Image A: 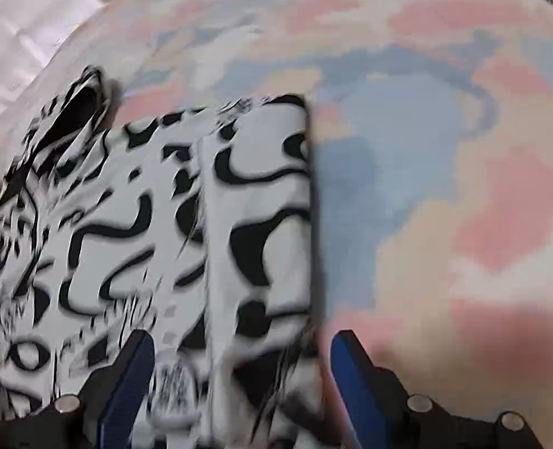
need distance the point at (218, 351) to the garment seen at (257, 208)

3.6 inches

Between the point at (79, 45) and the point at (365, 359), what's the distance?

The distance is about 41.6 inches.

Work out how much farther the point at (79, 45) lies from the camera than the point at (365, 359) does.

The point at (79, 45) sits 26.7 inches further back.

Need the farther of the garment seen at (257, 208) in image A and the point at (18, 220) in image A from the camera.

My answer is the point at (18, 220) in image A.

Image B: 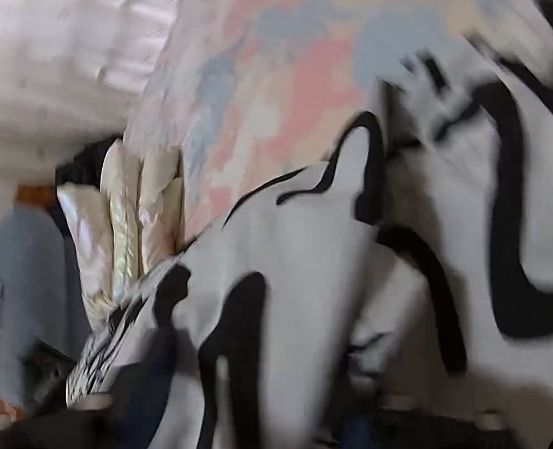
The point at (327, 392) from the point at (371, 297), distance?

I get 1.3 inches.

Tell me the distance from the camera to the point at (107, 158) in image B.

Roughly 20.4 inches from the viewpoint.

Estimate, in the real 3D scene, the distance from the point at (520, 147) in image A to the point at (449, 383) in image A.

They're about 5.4 inches apart.

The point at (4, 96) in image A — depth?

The point at (4, 96) in image A sits about 41.8 inches away.

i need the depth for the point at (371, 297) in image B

About 4.0 inches.

